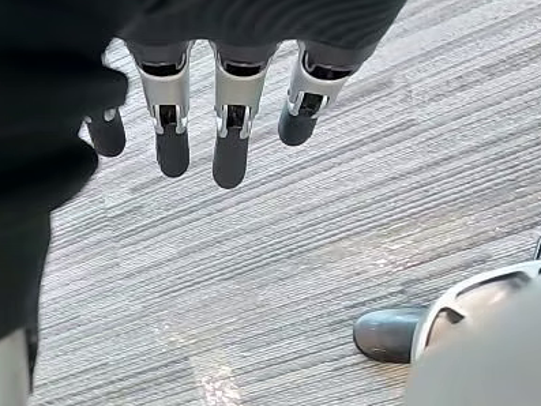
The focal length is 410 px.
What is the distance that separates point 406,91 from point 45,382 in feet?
2.25

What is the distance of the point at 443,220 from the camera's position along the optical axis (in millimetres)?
556

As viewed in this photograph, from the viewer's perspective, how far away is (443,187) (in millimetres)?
562

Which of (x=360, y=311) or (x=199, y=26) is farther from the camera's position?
(x=360, y=311)

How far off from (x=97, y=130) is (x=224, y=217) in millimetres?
406

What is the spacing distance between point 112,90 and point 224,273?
53.9cm

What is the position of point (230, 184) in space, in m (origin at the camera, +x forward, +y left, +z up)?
(0.196, 0.019, 0.009)

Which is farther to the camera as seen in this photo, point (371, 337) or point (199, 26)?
point (371, 337)

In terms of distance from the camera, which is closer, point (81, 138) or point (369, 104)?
point (81, 138)

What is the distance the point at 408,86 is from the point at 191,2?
573 mm

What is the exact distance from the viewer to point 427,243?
55.4cm

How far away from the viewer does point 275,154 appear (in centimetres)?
60.3

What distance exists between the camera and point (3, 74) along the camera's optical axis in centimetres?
4.1

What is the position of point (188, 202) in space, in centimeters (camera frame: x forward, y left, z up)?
(61.2, 12.4, 0.2)

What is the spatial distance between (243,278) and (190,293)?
0.08m

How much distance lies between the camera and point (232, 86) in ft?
0.46

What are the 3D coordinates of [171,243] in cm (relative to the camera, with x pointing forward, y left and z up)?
(60.6, 15.0, -6.0)

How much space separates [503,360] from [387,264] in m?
0.34

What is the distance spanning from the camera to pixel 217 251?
593mm

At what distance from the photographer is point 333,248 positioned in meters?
0.57

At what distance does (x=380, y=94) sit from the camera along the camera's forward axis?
594 millimetres
